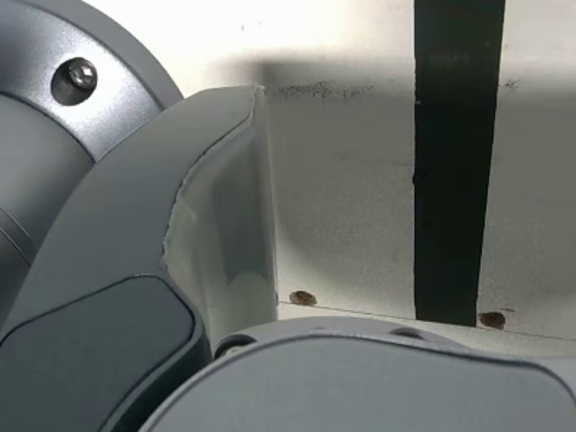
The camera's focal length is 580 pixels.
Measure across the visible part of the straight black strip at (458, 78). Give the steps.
True size ≈ 1.9 cm
Opposite edges: (416, 75), (497, 82)
Size in the image = √((497 - 416)² + (82 - 75)²) = 81 px
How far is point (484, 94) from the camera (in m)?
0.14
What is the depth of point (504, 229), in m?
0.17
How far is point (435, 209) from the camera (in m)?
0.17
